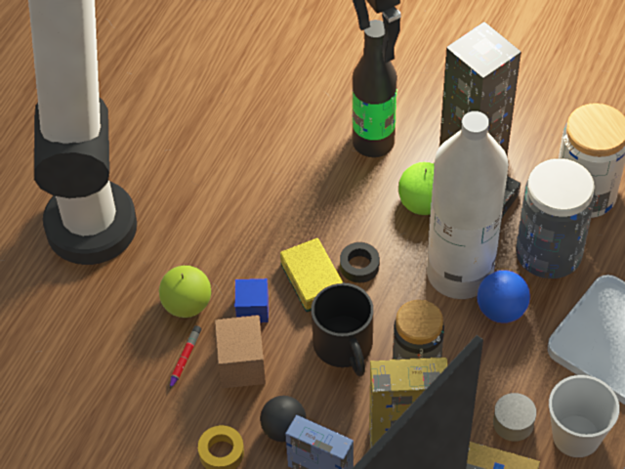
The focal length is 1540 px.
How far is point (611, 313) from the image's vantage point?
6.528 ft

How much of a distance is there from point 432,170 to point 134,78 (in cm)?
47.9

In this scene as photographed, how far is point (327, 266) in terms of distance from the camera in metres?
2.011

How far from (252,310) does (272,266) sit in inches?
3.78

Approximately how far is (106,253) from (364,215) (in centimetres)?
35.0

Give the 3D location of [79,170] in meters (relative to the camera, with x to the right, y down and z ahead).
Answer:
(-0.287, -0.079, 1.900)

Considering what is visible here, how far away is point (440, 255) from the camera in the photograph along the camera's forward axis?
6.398 feet

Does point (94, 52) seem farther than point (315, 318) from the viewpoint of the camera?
No

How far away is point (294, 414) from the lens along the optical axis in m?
1.860

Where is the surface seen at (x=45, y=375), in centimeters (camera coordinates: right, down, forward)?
(-33.9, 17.9, 195.8)

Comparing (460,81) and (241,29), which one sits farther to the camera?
(241,29)

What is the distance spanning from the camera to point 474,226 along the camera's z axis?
187.6 cm

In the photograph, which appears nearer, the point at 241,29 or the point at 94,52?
the point at 94,52

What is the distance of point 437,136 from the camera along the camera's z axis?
216.6 cm

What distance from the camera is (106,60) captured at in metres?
2.261

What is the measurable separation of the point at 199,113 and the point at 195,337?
0.377 m

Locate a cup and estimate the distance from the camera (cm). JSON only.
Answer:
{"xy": [582, 414], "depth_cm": 190.1}

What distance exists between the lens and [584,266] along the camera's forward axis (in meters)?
2.036

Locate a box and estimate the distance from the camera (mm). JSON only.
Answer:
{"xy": [480, 83], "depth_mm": 1953}
